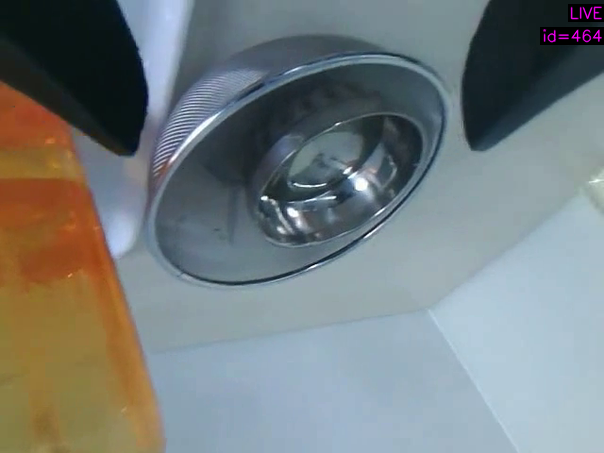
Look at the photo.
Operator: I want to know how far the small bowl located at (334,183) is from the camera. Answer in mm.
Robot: 376
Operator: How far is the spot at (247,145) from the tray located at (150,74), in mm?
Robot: 232
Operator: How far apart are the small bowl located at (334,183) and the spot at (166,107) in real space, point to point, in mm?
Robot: 287
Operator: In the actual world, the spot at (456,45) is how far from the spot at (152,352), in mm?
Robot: 573
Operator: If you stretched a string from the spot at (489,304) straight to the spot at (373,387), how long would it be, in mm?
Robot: 327
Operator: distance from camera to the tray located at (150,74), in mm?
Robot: 87
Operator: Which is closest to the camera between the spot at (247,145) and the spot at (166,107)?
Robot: spot at (166,107)
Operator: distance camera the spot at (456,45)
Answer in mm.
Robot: 87
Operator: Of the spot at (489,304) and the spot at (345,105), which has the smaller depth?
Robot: spot at (345,105)
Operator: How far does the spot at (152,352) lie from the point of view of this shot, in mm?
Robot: 589
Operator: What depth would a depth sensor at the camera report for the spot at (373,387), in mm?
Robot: 771
